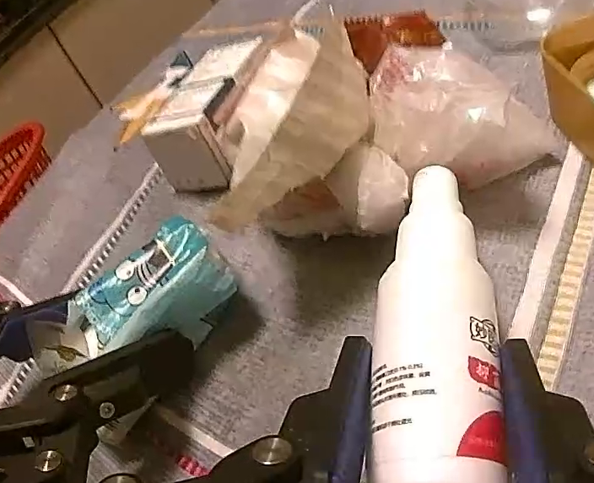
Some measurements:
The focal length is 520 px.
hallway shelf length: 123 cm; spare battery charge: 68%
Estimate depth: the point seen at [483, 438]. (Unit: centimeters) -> 9
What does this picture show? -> It shows a gripper around a white bottle over a cloth-covered surface with plastic bags, a box and a blue packet on it.
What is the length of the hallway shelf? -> 123 cm
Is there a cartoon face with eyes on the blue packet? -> Yes, the blue packet has a cartoon face with eyes on it.
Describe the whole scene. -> A white bottle with red and black printing sits between the dark jaws of a gripper, above a grey cloth with striped bands. Behind it are crumpled plastic bags and a small white box, with a blue cartoon packet to the left. Part of a red basket shows at the left edge and a tan container at the upper right.
